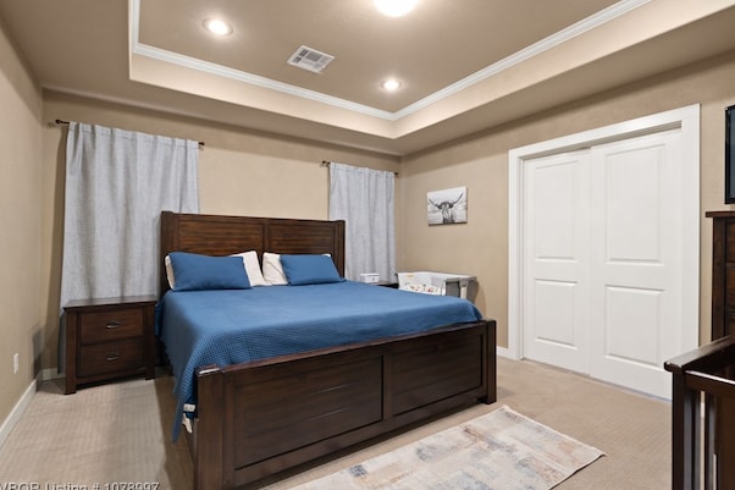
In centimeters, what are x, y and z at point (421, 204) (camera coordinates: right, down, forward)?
(71, -53, 486)

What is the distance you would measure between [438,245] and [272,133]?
234 centimetres

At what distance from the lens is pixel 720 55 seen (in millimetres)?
2488

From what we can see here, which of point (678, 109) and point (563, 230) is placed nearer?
point (678, 109)

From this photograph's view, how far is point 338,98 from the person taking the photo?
12.7ft

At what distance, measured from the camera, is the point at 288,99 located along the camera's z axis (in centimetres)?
359

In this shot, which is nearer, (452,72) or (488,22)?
(488,22)

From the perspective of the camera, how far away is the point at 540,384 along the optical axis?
3027 mm

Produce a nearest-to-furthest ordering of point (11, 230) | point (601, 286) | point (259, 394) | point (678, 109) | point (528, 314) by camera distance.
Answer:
point (259, 394)
point (11, 230)
point (678, 109)
point (601, 286)
point (528, 314)

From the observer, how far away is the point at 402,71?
329 centimetres

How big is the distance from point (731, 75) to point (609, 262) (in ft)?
4.76

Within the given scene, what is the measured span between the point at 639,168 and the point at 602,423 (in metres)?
1.92

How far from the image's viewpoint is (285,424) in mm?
1761

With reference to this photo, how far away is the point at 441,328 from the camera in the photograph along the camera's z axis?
243 cm

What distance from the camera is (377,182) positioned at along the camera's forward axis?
490 cm

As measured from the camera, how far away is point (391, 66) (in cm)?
319

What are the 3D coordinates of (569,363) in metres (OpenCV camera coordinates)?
(1.83, 1.07, 3.41)

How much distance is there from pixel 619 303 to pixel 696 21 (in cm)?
198

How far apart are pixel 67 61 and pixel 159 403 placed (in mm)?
2460

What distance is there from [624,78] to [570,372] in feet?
8.04

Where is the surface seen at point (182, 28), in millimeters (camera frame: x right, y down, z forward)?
(-1313, -1534, 2601)

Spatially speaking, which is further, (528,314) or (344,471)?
(528,314)

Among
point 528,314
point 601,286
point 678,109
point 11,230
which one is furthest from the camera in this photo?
point 528,314
